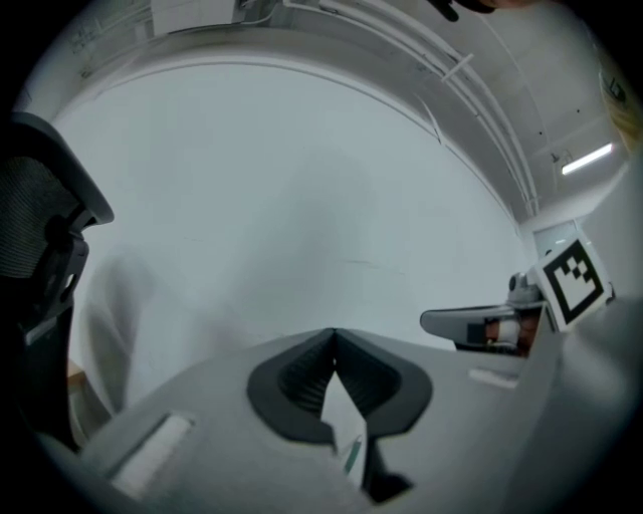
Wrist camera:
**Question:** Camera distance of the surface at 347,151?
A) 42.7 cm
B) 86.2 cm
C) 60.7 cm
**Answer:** A)

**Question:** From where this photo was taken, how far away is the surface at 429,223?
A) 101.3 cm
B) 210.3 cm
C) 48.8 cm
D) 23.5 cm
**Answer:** C)

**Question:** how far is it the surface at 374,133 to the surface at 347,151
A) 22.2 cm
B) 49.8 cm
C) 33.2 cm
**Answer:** A)

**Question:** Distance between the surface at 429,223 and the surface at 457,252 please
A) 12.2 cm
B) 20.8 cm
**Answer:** B)

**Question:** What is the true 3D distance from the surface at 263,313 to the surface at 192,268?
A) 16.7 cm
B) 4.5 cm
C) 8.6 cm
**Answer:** A)

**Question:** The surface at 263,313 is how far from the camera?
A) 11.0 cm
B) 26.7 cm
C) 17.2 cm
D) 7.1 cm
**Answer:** B)

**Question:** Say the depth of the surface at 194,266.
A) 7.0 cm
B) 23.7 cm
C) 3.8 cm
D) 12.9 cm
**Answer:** B)

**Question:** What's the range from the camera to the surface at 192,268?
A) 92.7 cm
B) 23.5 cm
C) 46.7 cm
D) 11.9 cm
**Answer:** B)

